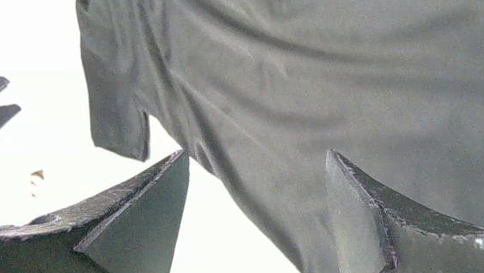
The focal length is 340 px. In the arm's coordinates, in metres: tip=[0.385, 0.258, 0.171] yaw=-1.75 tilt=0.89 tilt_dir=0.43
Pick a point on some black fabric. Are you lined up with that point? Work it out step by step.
Black fabric: pixel (281, 35)
Spot straight below the gripper: (375, 109)
Gap right in the image ≈ -0.089 m
Gap up in the image ≈ 0.060 m
Image right, in the arm's axes = (cos(yaw), sin(yaw)) = (cos(-1.75), sin(-1.75)) = (-0.178, -0.984)
Image up, in the arm's axes = (-sin(yaw), cos(yaw)) = (0.984, -0.178)
Move = gap right * image right + gap up * image up = -0.089 * (-0.178, -0.984) + 0.060 * (0.984, -0.178) = (0.075, 0.077) m
Goal = tip + move = (0.385, 0.258) + (0.075, 0.077) = (0.460, 0.335) m
Distance to move = sqrt(0.075^2 + 0.077^2) = 0.107 m
Lined up (within 0.02 m)? 0.107 >= 0.02, so no
